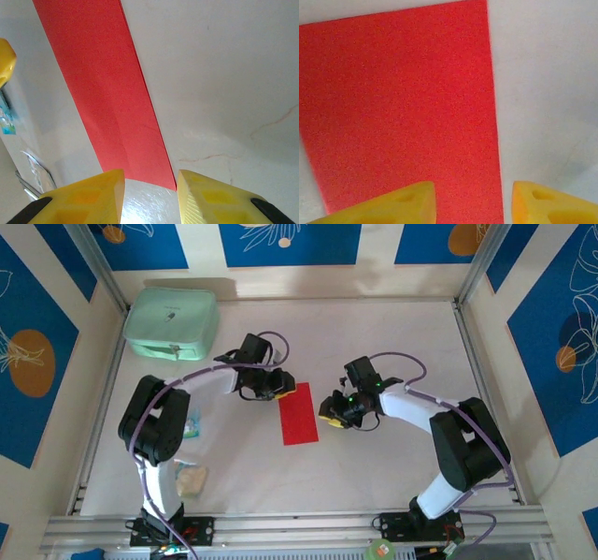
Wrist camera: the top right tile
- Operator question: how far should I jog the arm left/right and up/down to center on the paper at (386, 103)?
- left by 3.7 cm; up by 1.2 cm
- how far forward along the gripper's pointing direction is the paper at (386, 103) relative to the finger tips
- around 4.0 cm
